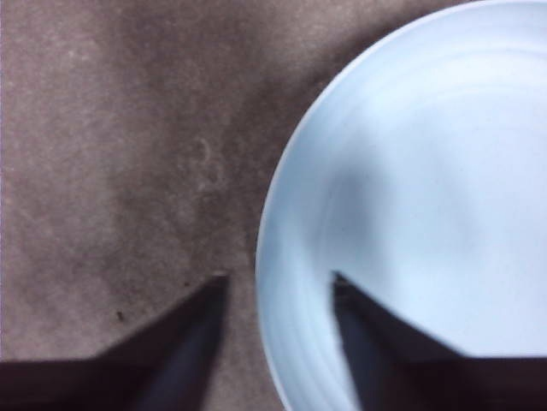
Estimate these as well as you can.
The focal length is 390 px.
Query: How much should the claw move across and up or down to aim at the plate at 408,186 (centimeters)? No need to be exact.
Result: Right 5 centimeters; up 2 centimeters
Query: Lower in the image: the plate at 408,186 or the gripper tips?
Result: The gripper tips
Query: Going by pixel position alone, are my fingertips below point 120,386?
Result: No
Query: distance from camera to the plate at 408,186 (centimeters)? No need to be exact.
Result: ~16 centimeters
